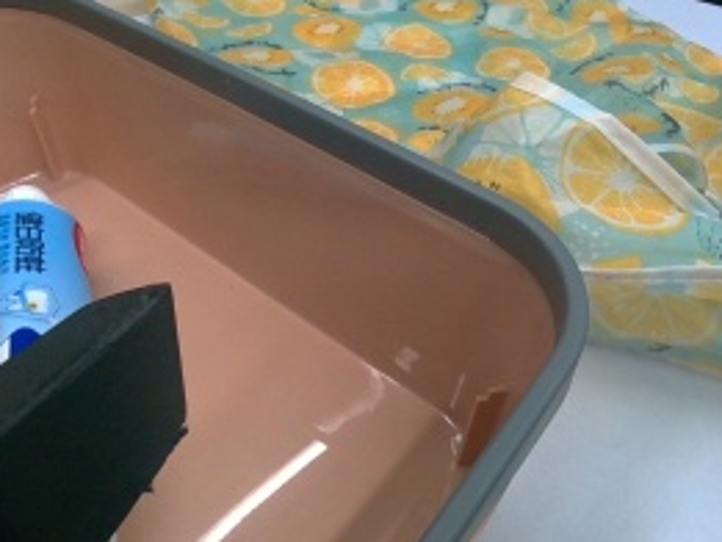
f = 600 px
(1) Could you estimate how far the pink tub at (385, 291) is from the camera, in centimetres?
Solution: Looks like 19.2 cm.
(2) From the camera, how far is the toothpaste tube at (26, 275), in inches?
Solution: It's about 7.6 in away.
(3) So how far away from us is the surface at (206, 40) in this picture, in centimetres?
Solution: The depth is 38.5 cm.
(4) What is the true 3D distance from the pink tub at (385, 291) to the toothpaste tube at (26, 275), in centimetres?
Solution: ~10.9 cm
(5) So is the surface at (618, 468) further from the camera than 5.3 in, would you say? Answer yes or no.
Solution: Yes.
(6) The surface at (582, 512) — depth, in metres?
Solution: Depth: 0.180 m.
